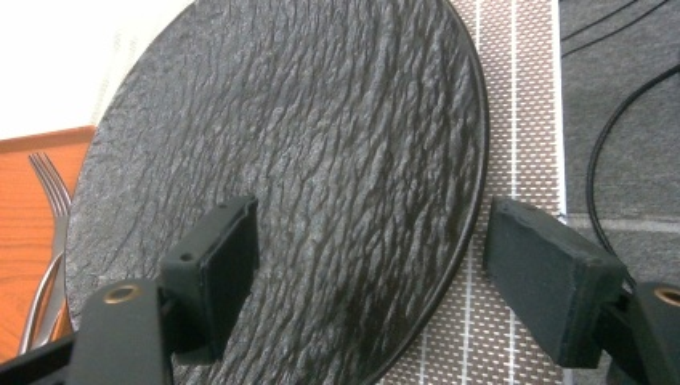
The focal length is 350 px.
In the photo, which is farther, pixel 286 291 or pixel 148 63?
pixel 148 63

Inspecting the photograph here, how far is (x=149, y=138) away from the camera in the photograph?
0.614 feet

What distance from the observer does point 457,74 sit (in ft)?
0.360

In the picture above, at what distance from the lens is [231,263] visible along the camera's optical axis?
0.271ft

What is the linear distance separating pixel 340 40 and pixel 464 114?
6.8cm

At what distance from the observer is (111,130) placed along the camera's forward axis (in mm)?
194

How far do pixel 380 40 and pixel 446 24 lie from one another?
2.7 cm

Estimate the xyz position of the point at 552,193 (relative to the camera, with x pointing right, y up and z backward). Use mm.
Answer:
(68, 0, -110)

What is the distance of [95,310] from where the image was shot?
61 millimetres

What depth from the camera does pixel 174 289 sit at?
70 millimetres

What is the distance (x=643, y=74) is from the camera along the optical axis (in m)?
0.691

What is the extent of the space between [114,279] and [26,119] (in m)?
0.237

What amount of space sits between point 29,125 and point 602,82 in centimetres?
92.7

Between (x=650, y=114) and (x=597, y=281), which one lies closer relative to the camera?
(x=597, y=281)

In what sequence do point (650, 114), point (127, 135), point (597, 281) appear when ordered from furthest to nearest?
point (650, 114)
point (127, 135)
point (597, 281)

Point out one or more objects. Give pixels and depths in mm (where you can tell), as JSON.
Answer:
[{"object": "silver fork", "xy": [60, 222]}, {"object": "placemat", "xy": [514, 97], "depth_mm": 124}]

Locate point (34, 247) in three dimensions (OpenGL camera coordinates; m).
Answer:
(-0.205, -0.037, -0.233)

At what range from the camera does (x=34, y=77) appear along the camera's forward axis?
0.316m
